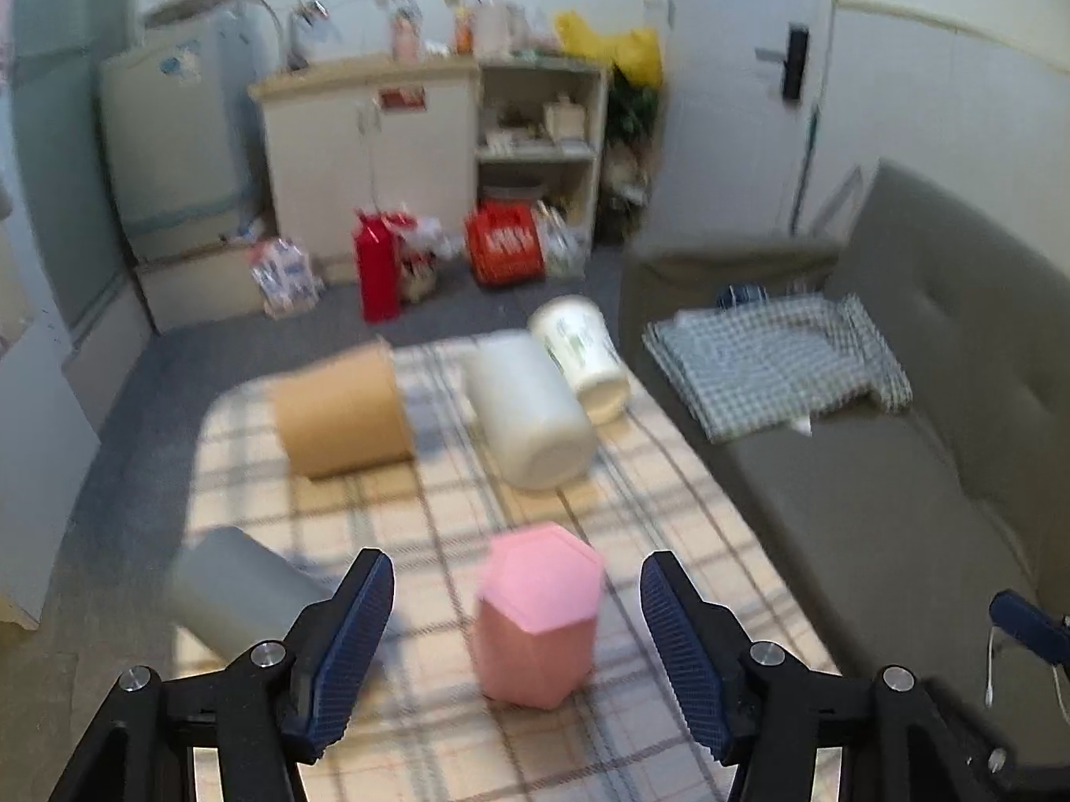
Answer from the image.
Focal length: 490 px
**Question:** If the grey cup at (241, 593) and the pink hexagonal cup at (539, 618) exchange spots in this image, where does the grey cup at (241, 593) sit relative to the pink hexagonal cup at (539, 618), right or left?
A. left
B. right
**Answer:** B

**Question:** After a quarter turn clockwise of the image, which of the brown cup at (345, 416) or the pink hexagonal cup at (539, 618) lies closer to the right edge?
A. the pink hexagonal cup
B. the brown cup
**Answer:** B

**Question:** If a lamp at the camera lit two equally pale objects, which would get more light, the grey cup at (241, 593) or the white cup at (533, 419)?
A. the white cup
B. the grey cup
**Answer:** B

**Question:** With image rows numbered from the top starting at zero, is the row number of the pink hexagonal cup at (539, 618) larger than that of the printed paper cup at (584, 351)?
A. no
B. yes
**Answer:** B

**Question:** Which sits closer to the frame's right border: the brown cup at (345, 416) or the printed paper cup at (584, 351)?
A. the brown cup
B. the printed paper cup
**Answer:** B

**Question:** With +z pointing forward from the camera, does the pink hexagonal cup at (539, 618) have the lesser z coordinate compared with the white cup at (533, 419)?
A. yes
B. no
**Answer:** A

